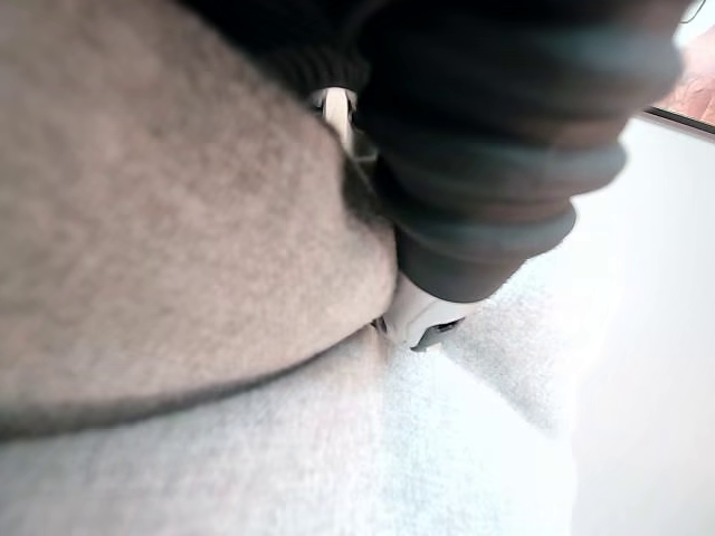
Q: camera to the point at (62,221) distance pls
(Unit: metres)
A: 0.047 m.
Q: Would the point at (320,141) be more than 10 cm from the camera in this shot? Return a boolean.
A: False
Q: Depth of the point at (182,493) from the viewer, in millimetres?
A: 62 mm.
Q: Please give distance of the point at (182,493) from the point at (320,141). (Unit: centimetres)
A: 7.0 cm.
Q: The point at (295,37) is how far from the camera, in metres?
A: 0.061 m.
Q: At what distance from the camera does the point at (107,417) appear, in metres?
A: 0.062 m.
